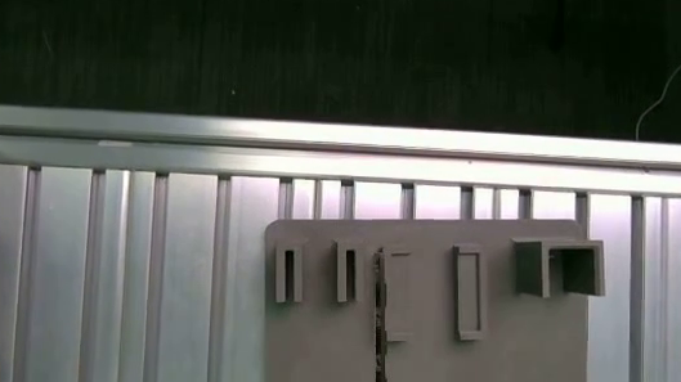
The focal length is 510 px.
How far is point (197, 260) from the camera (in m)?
0.32
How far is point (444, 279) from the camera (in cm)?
33.0
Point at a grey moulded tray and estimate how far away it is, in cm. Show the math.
Position in the image: (487, 308)
Edge pixels: (265, 356), (586, 356)
Apparent size = 586 - 265 = 321 px
Actual size: about 21.0 cm
Depth = focal length * actual size / apparent size = 510 * 21.0 / 321 = 33.4 cm
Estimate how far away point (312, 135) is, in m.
0.33
